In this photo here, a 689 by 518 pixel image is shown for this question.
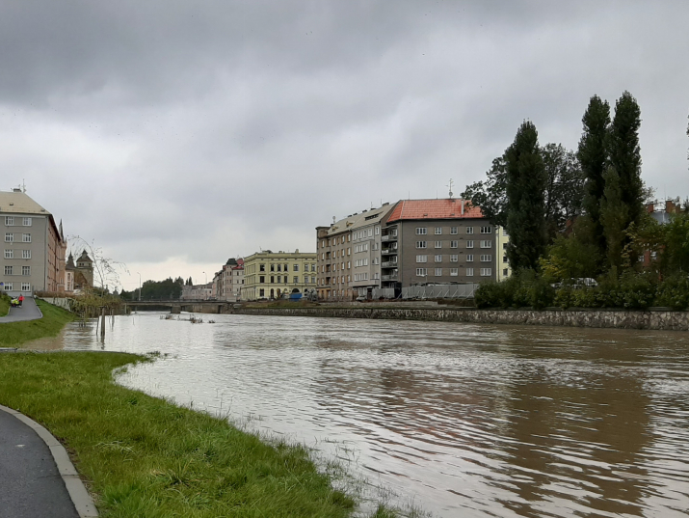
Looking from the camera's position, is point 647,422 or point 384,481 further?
point 647,422

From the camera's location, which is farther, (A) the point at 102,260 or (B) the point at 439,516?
(A) the point at 102,260

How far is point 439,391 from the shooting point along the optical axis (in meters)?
15.4

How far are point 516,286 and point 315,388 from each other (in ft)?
158

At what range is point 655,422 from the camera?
11.2 metres

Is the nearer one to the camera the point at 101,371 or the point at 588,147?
the point at 101,371

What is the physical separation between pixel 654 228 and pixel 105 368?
44.4 metres

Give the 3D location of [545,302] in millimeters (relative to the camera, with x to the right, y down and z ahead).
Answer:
(17625, 3818, 56925)

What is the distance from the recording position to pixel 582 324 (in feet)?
170

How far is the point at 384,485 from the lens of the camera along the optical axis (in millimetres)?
7438

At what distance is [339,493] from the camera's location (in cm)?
663

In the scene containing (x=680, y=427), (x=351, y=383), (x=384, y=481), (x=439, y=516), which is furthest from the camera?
(x=351, y=383)

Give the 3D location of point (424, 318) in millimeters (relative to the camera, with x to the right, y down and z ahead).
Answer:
(9172, 6884, 74437)

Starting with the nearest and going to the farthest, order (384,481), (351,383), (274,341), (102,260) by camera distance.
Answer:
(384,481) → (351,383) → (274,341) → (102,260)

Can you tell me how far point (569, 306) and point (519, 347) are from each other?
1034 inches

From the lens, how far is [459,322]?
218 ft

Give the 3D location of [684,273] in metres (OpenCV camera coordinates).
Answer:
(24.23, 1.05, 46.48)

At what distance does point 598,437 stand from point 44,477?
7.81m

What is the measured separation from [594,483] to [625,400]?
7.07 meters

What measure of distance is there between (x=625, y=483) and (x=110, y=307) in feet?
193

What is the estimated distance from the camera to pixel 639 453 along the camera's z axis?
29.2 ft

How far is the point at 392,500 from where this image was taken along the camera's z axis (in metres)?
6.86

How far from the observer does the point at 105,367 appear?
19786mm
